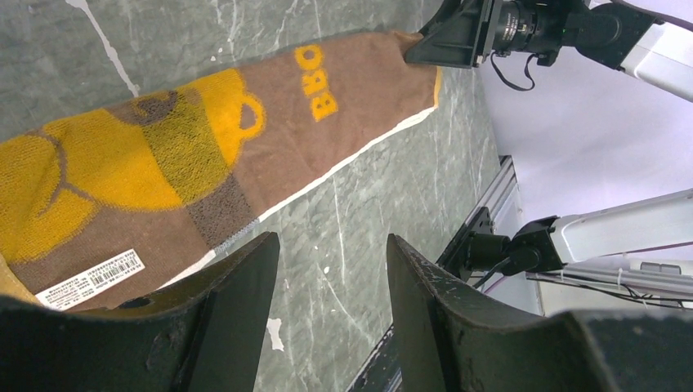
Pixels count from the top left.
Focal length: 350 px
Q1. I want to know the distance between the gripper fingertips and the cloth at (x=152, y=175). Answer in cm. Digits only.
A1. 16.1

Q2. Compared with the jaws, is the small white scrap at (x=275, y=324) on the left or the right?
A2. left

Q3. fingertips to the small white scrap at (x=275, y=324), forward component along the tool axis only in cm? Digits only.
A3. 3.4

